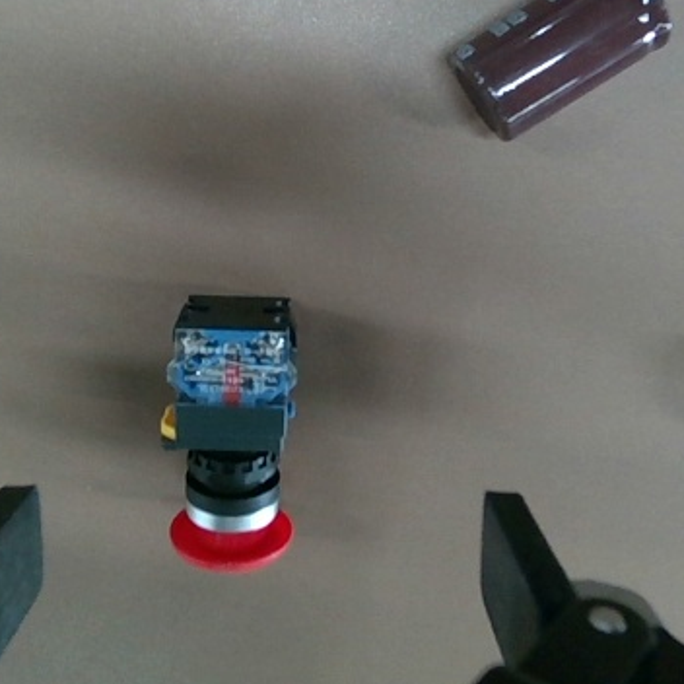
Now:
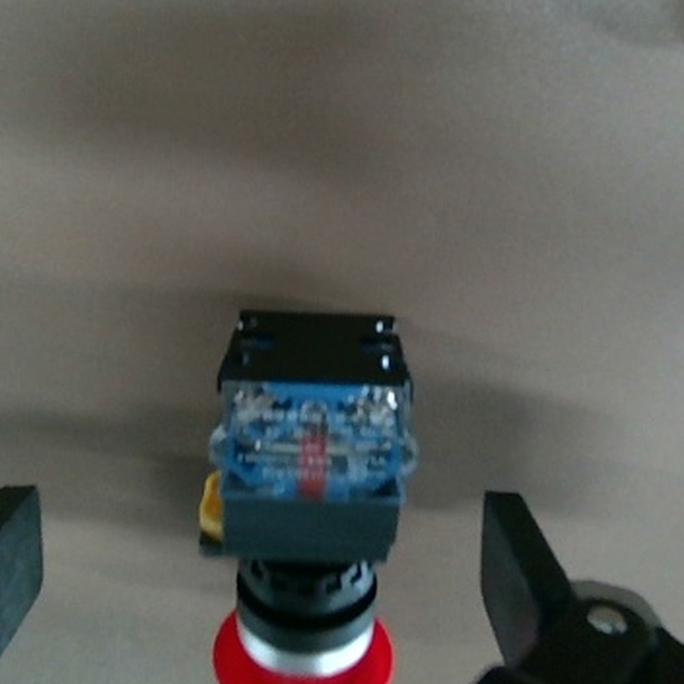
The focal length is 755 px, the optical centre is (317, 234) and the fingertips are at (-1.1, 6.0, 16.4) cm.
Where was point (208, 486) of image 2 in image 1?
[168, 407]
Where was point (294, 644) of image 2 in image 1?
[222, 509]
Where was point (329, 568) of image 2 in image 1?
[244, 456]
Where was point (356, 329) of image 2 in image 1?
[263, 303]
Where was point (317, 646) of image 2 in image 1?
[237, 510]
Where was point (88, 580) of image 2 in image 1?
[79, 489]
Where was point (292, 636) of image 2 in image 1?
[220, 504]
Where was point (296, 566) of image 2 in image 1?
[222, 454]
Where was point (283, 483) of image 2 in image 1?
[213, 395]
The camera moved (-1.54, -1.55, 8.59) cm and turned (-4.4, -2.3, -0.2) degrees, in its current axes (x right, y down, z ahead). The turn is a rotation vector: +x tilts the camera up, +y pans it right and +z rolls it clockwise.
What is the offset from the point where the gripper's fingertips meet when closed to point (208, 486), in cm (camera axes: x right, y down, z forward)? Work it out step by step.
In image 1: (168, 407)
Lens distortion: small
Corrected for the turn = (168, 407) rotated by (4.4, 2.3, 0.2) degrees = (201, 345)
Disparity in y = 345 - 486 = -141 px
Pixels from centre = 345 - 234 = 111 px
Depth = (focal length * move down - pixels from centre * move ahead) / disparity = (755 * (-1.55) - 111 * 8.59) / (-141) = (-1170.25 - 953.49) / (-141) = -2123.74 / (-141) = 15.1 cm
Right of the camera = (x - centre x) * depth / focal length = (208 - 317) * 15.1 / 755 = -2.2 cm
Down from the camera = (y - centre y) * depth / focal length = (486 - 234) * 15.1 / 755 = 5.0 cm
Offset = (right, down, depth) - fingertips = (-2.2, 5.0, 15.1) - (-1.1, 6.0, 16.4) = (-1.1, -1.0, -1.3) cm
Is that point where the fingertips would close? maybe
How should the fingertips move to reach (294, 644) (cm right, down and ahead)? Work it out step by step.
In image 1: (222, 509)
Lens distortion: small
Corrected for the turn = (222, 509) rotated by (4.4, 2.3, 0.2) degrees = (254, 444)
Disparity in y = 444 - 644 = -200 px
Pixels from centre = 444 - 234 = 210 px
Depth = (focal length * move down - pixels from centre * move ahead) / disparity = (755 * (-1.55) - 210 * 8.59) / (-200) = (-1170.25 - 1803.9) / (-200) = -2974.15 / (-200) = 14.9 cm
Right of the camera = (x - centre x) * depth / focal length = (294 - 317) * 14.9 / 755 = -0.5 cm
Down from the camera = (y - centre y) * depth / focal length = (644 - 234) * 14.9 / 755 = 8.1 cm
Offset = (right, down, depth) - fingertips = (-0.5, 8.1, 14.9) - (-1.1, 6.0, 16.4) = (0.6, 2.1, -1.5) cm
Is that point where the fingertips would close? no
